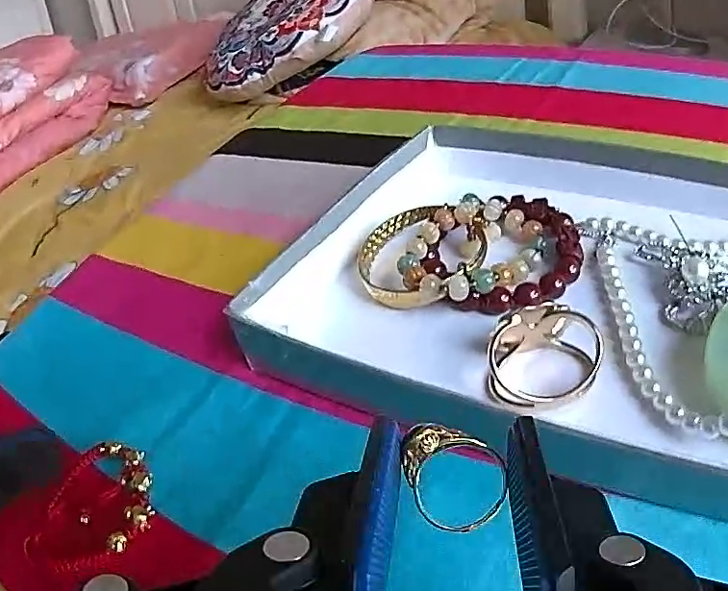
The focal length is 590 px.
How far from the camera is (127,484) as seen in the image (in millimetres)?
213

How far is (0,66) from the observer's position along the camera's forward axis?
1.047 metres

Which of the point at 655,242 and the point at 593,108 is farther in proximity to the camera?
the point at 593,108

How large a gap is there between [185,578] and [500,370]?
13.5 centimetres

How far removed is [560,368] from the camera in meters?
0.208

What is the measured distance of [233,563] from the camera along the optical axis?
7.7 centimetres

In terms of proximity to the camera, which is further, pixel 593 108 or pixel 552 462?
pixel 593 108

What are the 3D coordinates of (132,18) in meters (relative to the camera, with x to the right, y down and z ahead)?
(-0.775, -0.876, 1.670)

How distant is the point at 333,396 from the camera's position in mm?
218

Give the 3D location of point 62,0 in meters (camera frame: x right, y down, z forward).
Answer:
(-1.178, -1.084, 1.832)

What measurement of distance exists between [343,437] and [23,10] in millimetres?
2383

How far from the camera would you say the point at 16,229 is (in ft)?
2.883

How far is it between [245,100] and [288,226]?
74.4 centimetres

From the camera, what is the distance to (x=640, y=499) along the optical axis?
162 millimetres

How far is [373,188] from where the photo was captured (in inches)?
11.55

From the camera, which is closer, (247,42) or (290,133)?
(290,133)

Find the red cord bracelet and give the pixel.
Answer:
(102, 508)

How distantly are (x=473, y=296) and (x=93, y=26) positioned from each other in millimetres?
2116
